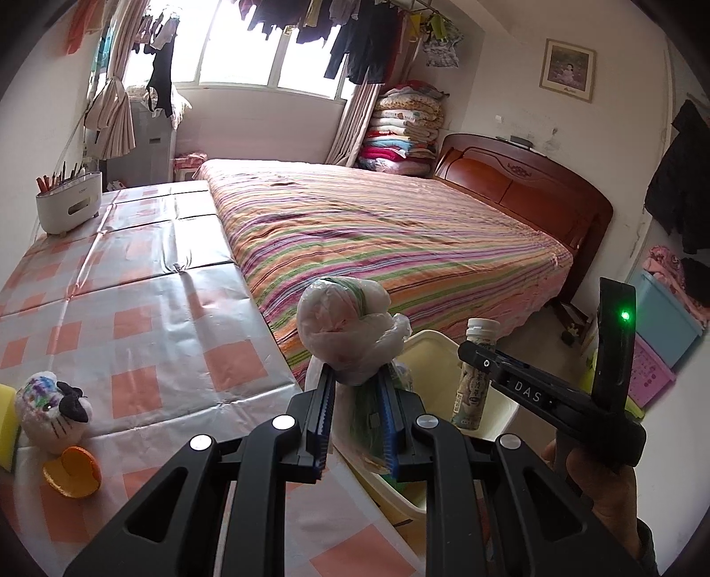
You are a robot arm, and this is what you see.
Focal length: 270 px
Camera distance of the surface at column 206, row 140 (cm)?
=> 193.8 cm.
What's the depth to the tied plastic bag @ column 344, row 329 (cm)?
=> 11.2 cm.
What's the depth of the surface at column 203, row 261 in this frame (cm)?
=> 39.7 cm.
Please report the distance between the lens and the surface at column 182, row 322. Measure in cm.
=> 28.0 cm.
